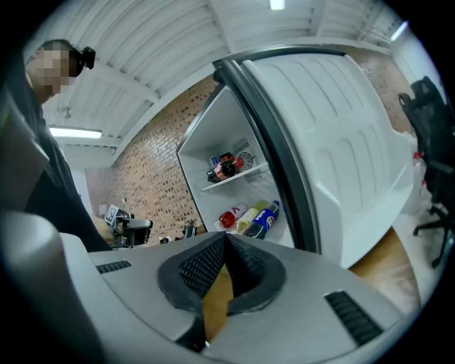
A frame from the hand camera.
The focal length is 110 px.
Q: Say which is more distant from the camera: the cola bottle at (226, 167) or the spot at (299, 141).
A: cola bottle at (226, 167)
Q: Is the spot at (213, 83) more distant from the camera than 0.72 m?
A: Yep.
